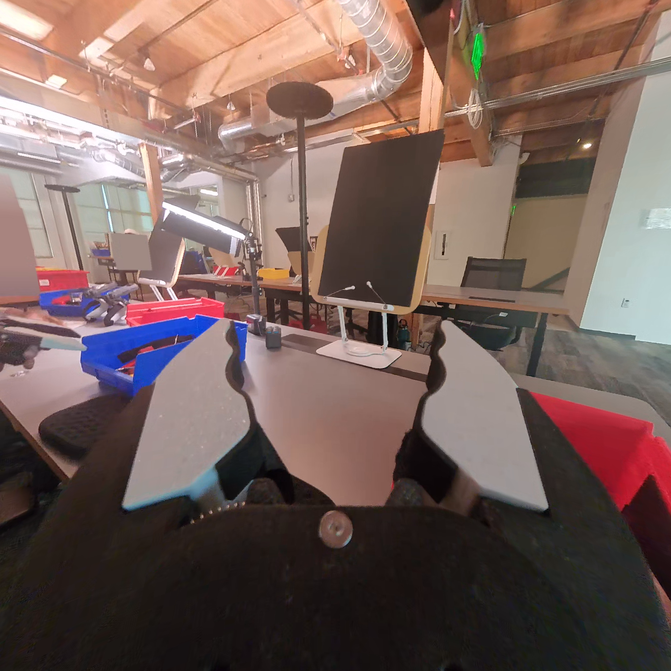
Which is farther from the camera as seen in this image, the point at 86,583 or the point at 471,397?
the point at 471,397

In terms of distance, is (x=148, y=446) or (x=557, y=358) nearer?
(x=148, y=446)

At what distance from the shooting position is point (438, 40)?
2082 millimetres

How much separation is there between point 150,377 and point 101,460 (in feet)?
1.875

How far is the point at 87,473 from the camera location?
0.062 m

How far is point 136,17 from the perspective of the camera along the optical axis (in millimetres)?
2631

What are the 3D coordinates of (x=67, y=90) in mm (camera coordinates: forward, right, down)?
(3840, -3659, -3340)

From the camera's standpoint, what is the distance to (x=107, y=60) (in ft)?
12.087

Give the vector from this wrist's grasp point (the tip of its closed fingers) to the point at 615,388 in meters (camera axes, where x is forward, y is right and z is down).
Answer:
(2.156, 2.289, 0.444)

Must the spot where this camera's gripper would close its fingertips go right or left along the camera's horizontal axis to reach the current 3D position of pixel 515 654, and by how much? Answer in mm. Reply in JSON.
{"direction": "right", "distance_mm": 24}

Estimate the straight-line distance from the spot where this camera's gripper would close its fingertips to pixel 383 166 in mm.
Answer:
776

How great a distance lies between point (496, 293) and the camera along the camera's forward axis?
202.4 centimetres

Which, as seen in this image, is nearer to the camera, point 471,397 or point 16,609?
point 16,609

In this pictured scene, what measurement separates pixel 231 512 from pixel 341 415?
0.493 meters

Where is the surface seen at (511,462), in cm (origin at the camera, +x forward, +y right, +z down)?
(6.5, 4.1, 3.0)

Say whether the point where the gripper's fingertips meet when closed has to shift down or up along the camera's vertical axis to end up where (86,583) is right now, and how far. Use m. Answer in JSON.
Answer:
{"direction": "down", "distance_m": 0.049}

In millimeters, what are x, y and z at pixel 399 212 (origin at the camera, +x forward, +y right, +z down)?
(729, 167, -319)

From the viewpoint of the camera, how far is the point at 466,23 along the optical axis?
2.597 meters

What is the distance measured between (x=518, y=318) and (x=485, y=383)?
1.901 m

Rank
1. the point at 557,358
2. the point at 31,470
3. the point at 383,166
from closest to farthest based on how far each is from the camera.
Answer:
the point at 383,166 → the point at 31,470 → the point at 557,358

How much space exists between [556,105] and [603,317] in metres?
3.669

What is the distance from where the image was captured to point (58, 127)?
4.720 meters

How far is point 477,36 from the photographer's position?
2637 millimetres

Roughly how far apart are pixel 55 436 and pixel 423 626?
58.4 cm

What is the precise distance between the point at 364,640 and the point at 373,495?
1.173ft

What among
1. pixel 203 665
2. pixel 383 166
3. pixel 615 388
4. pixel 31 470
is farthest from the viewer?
pixel 615 388

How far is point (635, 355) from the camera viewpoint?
3087 millimetres
